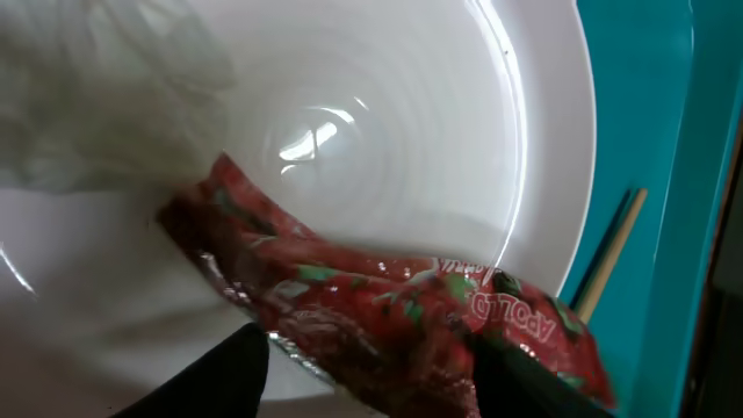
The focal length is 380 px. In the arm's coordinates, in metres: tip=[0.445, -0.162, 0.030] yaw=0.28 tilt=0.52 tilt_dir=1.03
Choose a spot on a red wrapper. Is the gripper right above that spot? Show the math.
Red wrapper: at (373, 311)
Spot straight below the gripper: (369, 343)
Offset right in the picture ≈ 0.001 m
Offset up in the picture ≈ 0.008 m
Picture right, in the arm's axes = (cos(yaw), sin(yaw)) = (cos(0.28), sin(0.28)) = (0.961, 0.276)
Picture up, in the arm's axes = (-sin(yaw), cos(yaw)) = (-0.276, 0.961)
Move = offset right · picture right + offset up · picture up = 0.001 · (0.961, 0.276) + 0.008 · (-0.276, 0.961) = (-0.001, 0.008) m
Target = tip + move = (0.445, -0.162) + (-0.001, 0.008) = (0.444, -0.154) m
Length of the move = √((-0.001)² + 0.008²) = 0.008 m
Lined up (within 0.02 m)? 0.008 < 0.02, so yes
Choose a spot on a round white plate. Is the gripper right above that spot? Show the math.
Round white plate: at (411, 103)
Spot straight below the gripper: (369, 343)
Offset right in the picture ≈ 0.024 m
Offset up in the picture ≈ 0.065 m
Picture right, in the arm's axes = (cos(yaw), sin(yaw)) = (cos(0.28), sin(0.28)) = (0.961, 0.276)
Picture up, in the arm's axes = (-sin(yaw), cos(yaw)) = (-0.276, 0.961)
Move = offset right · picture right + offset up · picture up = 0.024 · (0.961, 0.276) + 0.065 · (-0.276, 0.961) = (0.005, 0.069) m
Target = tip + move = (0.445, -0.162) + (0.005, 0.069) = (0.450, -0.093) m
Length of the move = √(0.005² + 0.069²) = 0.069 m
Lined up (within 0.02 m)? 0.069 ≥ 0.02, so no
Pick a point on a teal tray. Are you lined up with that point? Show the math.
Teal tray: at (664, 42)
Spot straight below the gripper: (369, 343)
Offset right in the picture ≈ 0.152 m
Offset up in the picture ≈ 0.102 m
Picture right, in the arm's axes = (cos(yaw), sin(yaw)) = (cos(0.28), sin(0.28)) = (0.961, 0.276)
Picture up, in the arm's axes = (-sin(yaw), cos(yaw)) = (-0.276, 0.961)
Move = offset right · picture right + offset up · picture up = 0.152 · (0.961, 0.276) + 0.102 · (-0.276, 0.961) = (0.118, 0.140) m
Target = tip + move = (0.445, -0.162) + (0.118, 0.140) = (0.563, -0.022) m
Length of the move = √(0.118² + 0.140²) = 0.183 m
Lined up (within 0.02 m)? 0.183 ≥ 0.02, so no
